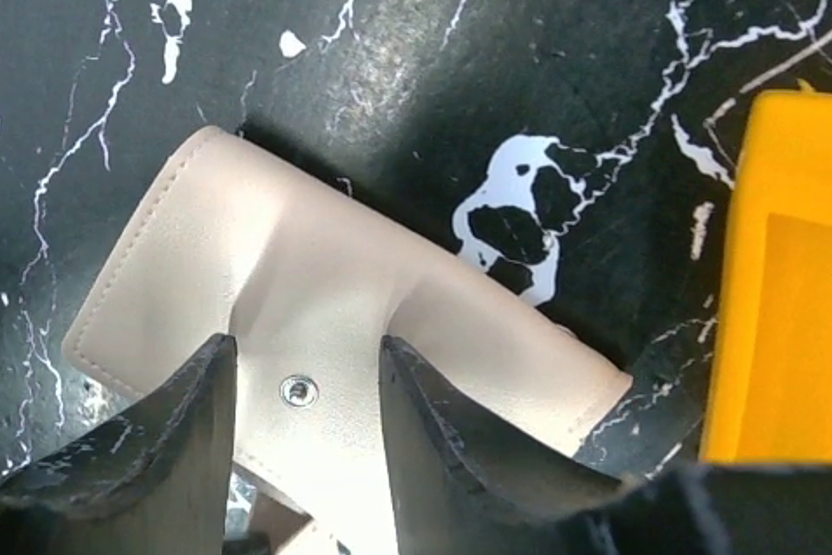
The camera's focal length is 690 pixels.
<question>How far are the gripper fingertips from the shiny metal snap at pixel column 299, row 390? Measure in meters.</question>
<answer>0.012 m.</answer>
